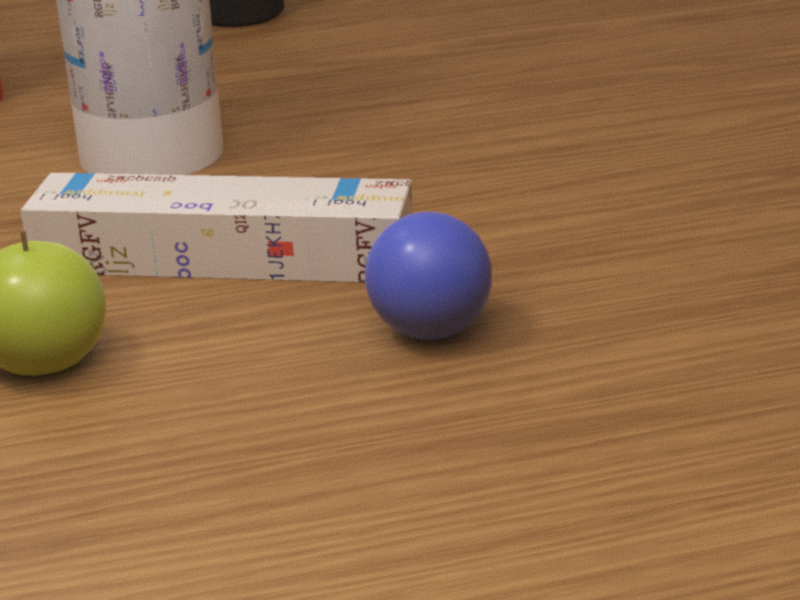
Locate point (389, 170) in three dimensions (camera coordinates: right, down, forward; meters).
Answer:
(-0.006, -0.077, 0.953)

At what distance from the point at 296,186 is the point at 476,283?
0.14 m

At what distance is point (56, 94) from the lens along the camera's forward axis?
1.09m

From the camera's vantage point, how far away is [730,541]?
24.53 inches

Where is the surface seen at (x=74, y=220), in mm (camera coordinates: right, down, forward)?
(-168, -41, 832)

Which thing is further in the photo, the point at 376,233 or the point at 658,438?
the point at 376,233

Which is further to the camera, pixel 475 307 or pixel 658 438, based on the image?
pixel 475 307

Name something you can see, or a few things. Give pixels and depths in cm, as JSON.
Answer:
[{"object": "ball", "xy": [428, 275], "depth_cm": 73.4}]

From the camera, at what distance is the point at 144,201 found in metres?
0.83

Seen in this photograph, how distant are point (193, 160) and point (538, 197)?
0.21m

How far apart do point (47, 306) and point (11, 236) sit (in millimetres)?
183

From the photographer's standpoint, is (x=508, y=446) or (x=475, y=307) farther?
(x=475, y=307)

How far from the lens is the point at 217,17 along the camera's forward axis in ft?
3.92

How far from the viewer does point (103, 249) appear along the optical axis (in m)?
0.84

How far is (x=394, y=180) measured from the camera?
846 millimetres

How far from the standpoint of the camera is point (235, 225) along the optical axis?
2.692 feet

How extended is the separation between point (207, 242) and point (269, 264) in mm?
34

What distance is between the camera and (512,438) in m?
0.69
